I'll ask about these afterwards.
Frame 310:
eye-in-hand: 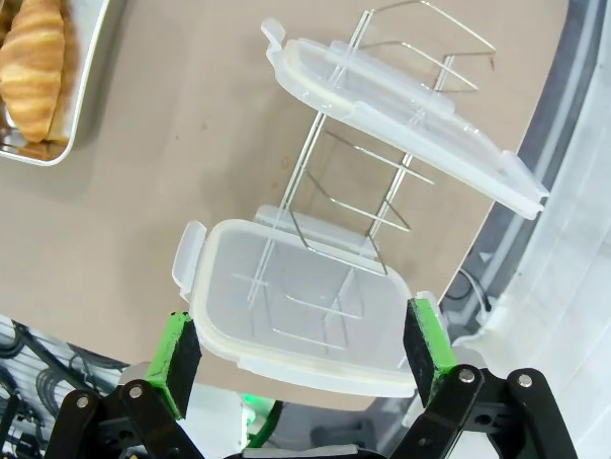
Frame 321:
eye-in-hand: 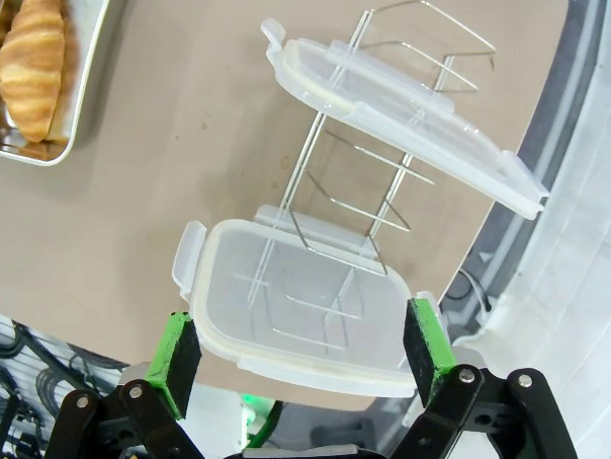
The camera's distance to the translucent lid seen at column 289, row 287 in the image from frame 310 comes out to 11.0 inches.
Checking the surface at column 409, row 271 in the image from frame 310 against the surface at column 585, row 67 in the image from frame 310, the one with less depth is the surface at column 409, row 271 in the image from frame 310.
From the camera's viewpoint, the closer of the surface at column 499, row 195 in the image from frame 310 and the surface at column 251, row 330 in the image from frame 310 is the surface at column 499, row 195 in the image from frame 310.
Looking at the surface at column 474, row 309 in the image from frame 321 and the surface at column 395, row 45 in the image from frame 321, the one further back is the surface at column 474, row 309 in the image from frame 321.
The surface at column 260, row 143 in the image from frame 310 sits 12.4 inches from the camera.
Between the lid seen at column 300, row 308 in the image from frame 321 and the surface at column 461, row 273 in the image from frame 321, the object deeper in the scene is the surface at column 461, row 273 in the image from frame 321.
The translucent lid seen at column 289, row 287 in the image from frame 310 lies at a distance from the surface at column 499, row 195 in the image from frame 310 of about 6.5 inches.
